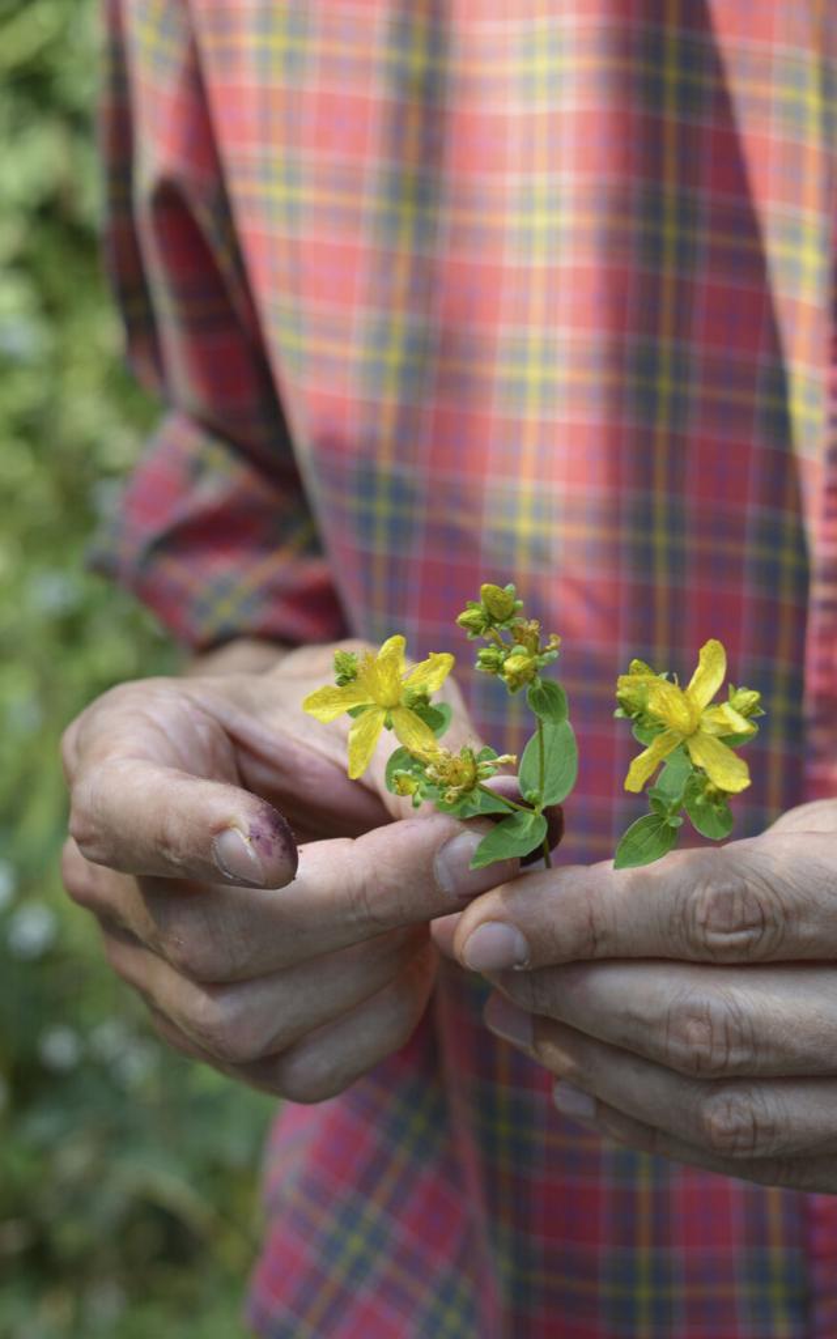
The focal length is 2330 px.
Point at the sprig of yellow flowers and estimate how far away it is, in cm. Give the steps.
Location: (552, 740)
Opposite edges: (307, 701), (744, 765)
Apparent span = √((744 - 307)² + (765 - 701)²) = 442 px
Actual span ≈ 8.0 cm
Depth = focal length × actual span / apparent span = 2330 × 8.0 / 442 = 42.2 cm
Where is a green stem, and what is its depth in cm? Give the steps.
Location: (543, 785)
Opposite edges: (539, 717), (547, 868)
Apparent span = √((547 - 539)² + (868 - 717)²) = 151 px
Actual span ≈ 2.8 cm
Depth = focal length × actual span / apparent span = 2330 × 2.8 / 151 = 43.2 cm
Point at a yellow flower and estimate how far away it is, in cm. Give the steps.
Location: (691, 723)
Opposite edges: (666, 679), (718, 789)
Apparent span = √((718 - 666)² + (789 - 679)²) = 122 px
Actual span ≈ 2.2 cm
Depth = focal length × actual span / apparent span = 2330 × 2.2 / 122 = 42.0 cm
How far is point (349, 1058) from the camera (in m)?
0.483
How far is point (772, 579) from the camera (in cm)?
57.0
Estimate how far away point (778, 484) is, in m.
0.569
